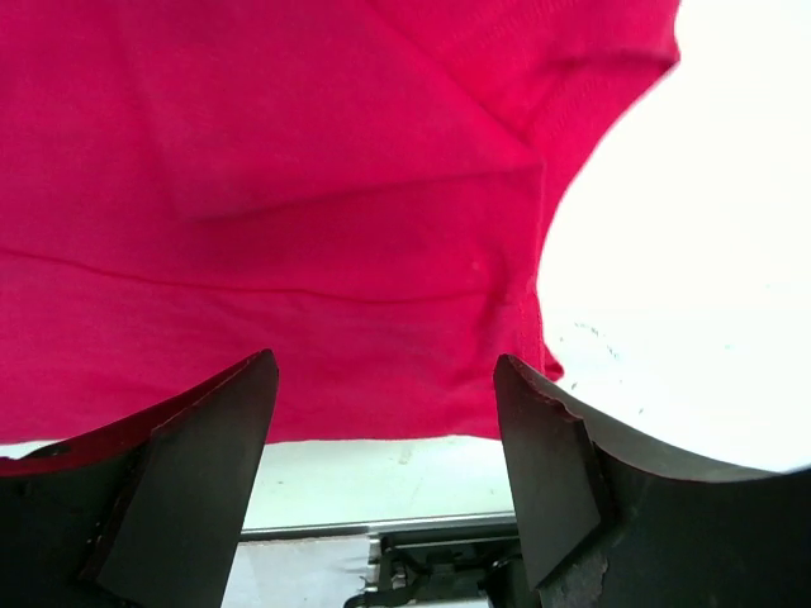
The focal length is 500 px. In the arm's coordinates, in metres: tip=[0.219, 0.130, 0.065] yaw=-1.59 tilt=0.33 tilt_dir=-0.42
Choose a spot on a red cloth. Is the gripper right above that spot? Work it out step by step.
Red cloth: pixel (325, 183)
Spot straight below the gripper: (372, 279)
Error right in the picture ≈ -0.016 m
Error up in the picture ≈ 0.040 m
Picture right, in the arm's axes = (cos(yaw), sin(yaw)) = (cos(-1.59), sin(-1.59)) = (-0.019, -1.000)
Picture up, in the arm's axes = (-sin(yaw), cos(yaw)) = (1.000, -0.019)
Move = error right × picture right + error up × picture up = -0.016 × (-0.019, -1.000) + 0.040 × (1.000, -0.019) = (0.040, 0.015) m
Target = tip + move = (0.219, 0.130) + (0.040, 0.015) = (0.259, 0.145) m
Distance to move = √(0.040² + 0.015²) = 0.043 m
Lined up (within 0.02 m)? 0.043 ≥ 0.02, so no
